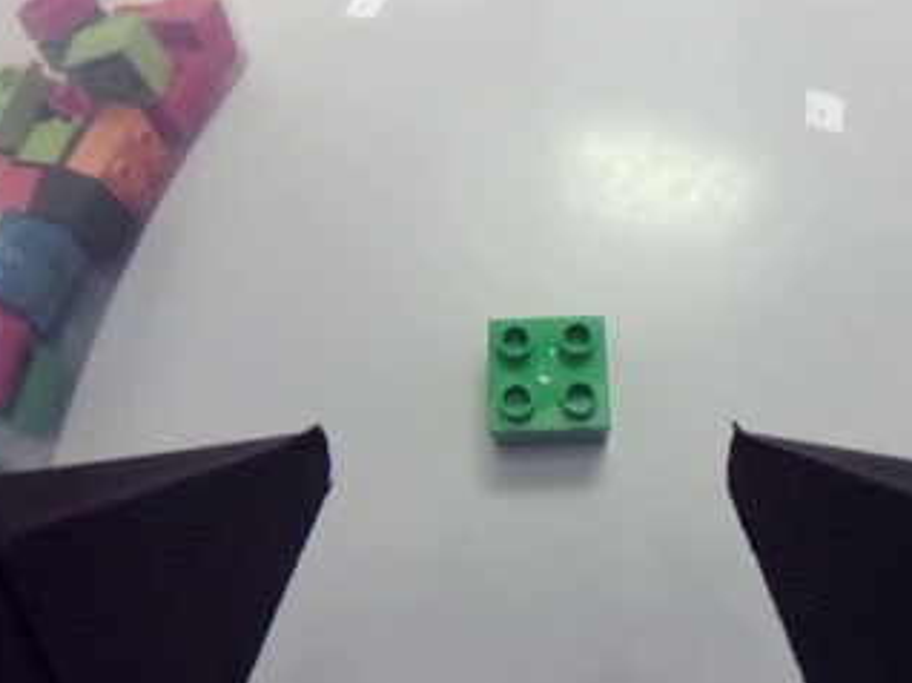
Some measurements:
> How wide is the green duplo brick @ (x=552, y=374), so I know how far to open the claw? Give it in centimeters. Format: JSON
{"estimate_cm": 3.1}
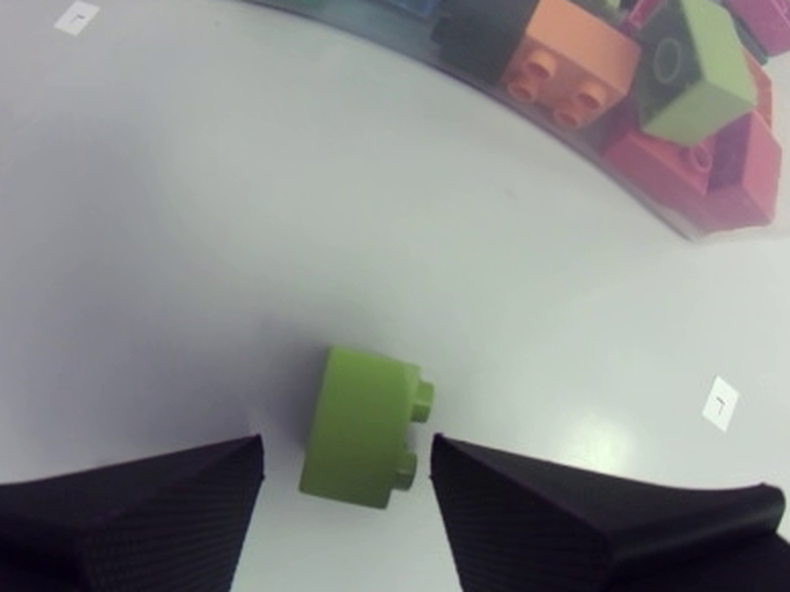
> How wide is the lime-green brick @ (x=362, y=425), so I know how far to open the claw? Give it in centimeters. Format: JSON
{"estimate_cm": 2.1}
